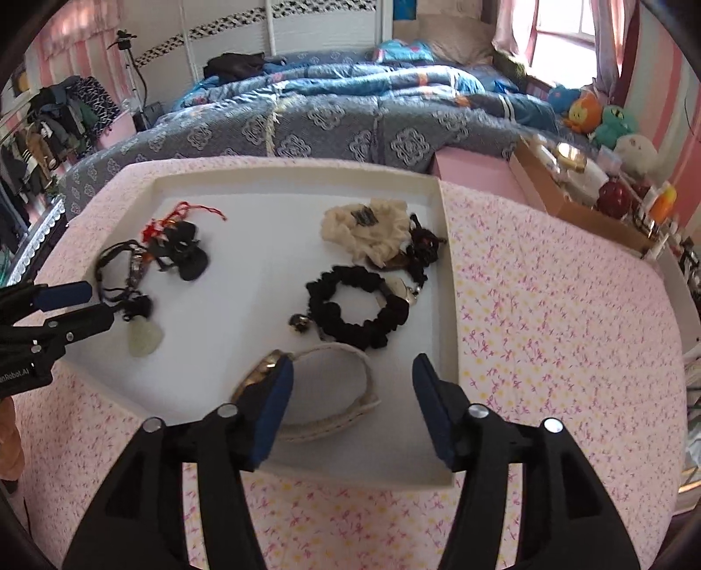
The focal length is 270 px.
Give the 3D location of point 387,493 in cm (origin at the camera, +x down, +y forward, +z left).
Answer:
(11.8, 12.1, -2.1)

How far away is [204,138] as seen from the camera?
0.550 meters

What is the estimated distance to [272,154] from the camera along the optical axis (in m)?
0.587

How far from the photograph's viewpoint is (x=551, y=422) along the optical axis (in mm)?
62

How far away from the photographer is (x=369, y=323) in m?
0.169

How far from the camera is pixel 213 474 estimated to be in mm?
48

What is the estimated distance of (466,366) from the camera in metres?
0.164

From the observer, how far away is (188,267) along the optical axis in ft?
0.636

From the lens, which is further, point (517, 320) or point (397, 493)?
point (517, 320)

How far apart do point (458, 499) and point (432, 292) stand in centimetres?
14.6

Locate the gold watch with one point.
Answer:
(307, 395)

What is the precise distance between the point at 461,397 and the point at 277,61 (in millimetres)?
2454

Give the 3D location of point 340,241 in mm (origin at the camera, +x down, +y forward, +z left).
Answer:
(-35, 200, 8)

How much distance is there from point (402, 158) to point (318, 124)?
0.204 metres

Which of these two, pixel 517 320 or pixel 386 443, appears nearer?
pixel 386 443

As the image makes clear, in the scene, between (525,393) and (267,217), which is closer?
(525,393)

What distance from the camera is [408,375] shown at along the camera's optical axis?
161mm

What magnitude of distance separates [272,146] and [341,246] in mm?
500
